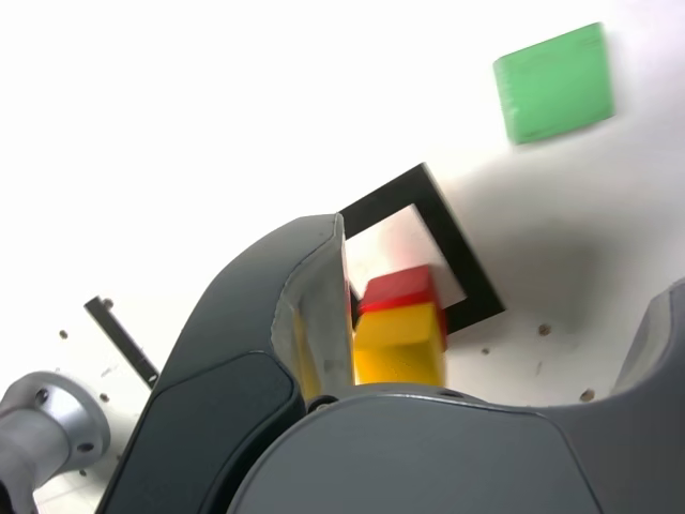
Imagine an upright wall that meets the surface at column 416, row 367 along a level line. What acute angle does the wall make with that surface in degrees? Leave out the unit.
86
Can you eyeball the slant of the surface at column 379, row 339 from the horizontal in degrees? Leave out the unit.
86
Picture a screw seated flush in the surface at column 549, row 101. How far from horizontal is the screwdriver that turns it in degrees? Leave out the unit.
89
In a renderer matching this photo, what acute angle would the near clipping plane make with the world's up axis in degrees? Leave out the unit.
67
